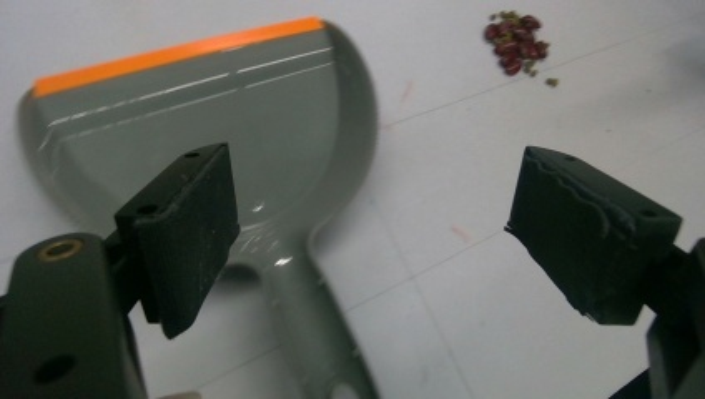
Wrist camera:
The depth of pixel (120, 132) is 202 millimeters.
The scene depth at pixel (645, 132) is 274 millimeters.
Given pixel (621, 300) and pixel (704, 187), the farther one from the lens is pixel (704, 187).
The camera is separated from pixel (300, 215) by 204 millimeters.
